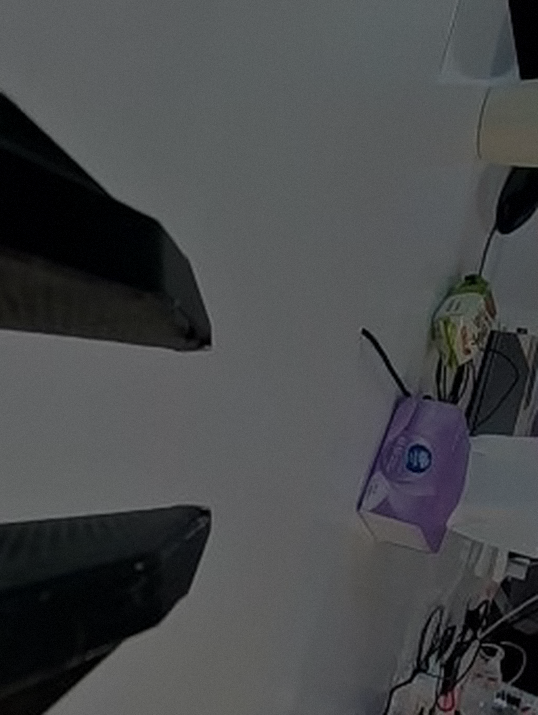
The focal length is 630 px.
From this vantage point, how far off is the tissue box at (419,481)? 55.9 cm.
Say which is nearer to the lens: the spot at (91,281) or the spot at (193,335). The spot at (91,281).
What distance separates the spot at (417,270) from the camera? 60.7 cm.
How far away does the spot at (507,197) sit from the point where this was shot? 78.0 cm.
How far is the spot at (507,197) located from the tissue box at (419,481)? 38.8 cm.
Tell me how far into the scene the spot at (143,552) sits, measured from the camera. 6.8 cm.
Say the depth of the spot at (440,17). 54.8 cm.
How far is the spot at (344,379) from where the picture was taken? 50.7 cm.
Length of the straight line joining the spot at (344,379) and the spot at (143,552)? 44.5 cm.
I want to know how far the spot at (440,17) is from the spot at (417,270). 19.3 cm.
